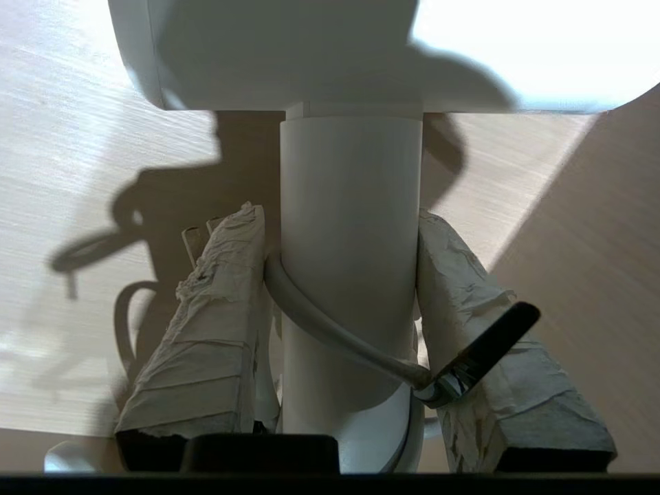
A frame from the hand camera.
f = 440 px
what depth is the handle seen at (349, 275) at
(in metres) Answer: About 0.106 metres
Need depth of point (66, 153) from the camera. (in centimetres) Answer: About 15.3 centimetres
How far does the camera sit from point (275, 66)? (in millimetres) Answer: About 91 millimetres
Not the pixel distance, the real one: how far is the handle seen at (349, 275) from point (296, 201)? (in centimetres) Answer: About 2.2 centimetres
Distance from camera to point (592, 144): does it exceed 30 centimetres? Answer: No
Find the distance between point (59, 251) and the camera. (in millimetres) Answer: About 171 millimetres
